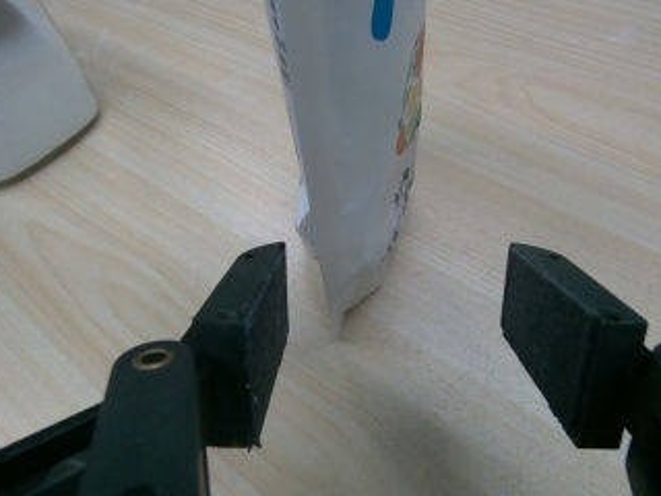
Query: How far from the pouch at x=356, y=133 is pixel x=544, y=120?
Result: 152mm
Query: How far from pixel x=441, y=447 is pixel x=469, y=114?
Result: 149mm
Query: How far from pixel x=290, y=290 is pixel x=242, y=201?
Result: 48mm
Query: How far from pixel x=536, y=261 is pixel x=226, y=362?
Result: 61mm
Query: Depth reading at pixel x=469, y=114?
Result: 208mm
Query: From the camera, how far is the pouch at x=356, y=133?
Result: 88mm
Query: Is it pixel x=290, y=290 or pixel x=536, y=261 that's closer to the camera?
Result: pixel x=536, y=261
